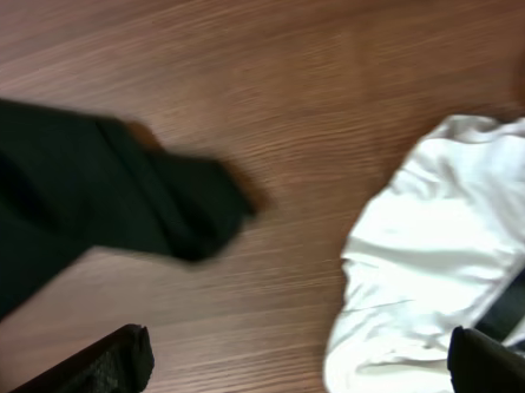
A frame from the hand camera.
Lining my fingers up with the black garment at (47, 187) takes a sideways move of 20 cm to the left.
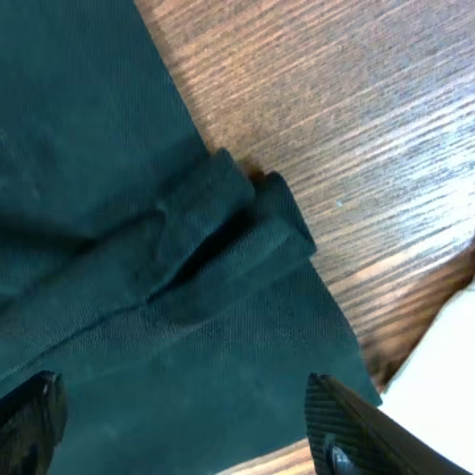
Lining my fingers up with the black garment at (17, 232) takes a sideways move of 6 cm to the left.
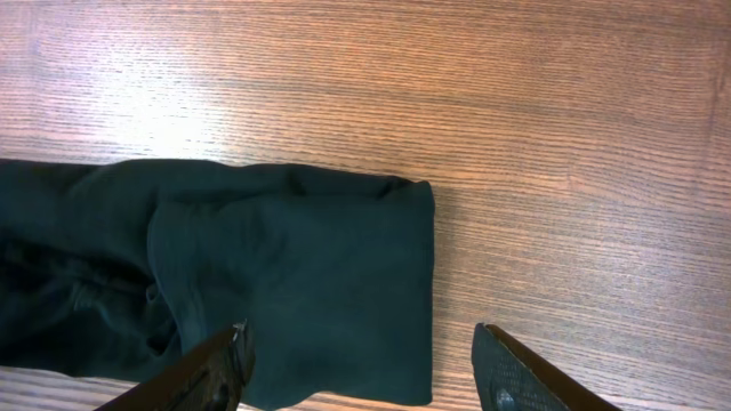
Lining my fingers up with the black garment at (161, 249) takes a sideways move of 12 cm to the left.
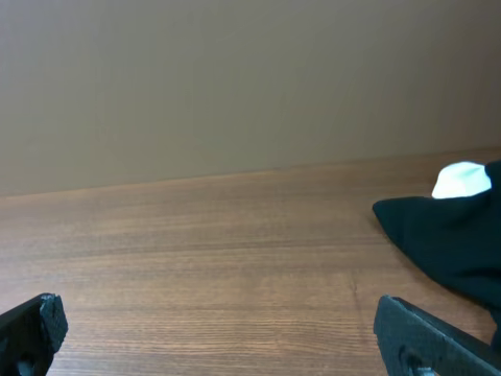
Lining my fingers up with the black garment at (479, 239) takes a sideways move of 27 cm to the right.
